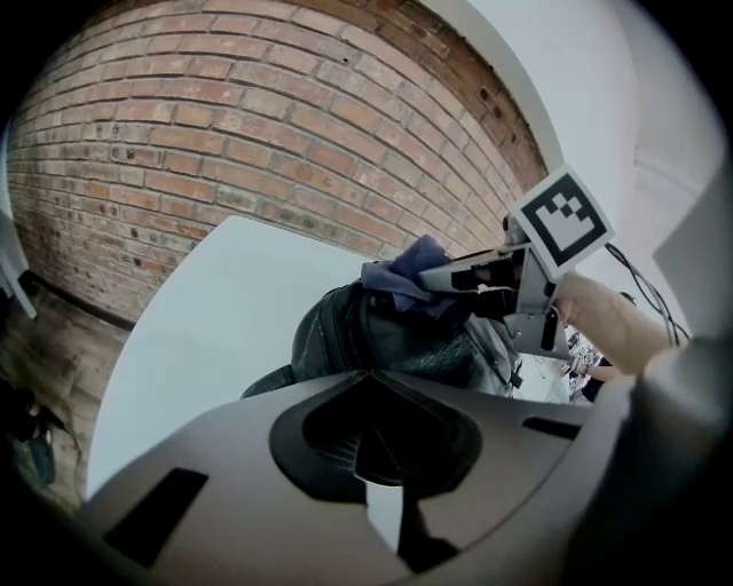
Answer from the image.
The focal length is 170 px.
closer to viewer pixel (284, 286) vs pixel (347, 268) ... pixel (284, 286)
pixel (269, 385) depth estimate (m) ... 0.127
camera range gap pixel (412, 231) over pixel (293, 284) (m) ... 0.227
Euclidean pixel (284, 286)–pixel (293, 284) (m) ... 0.020
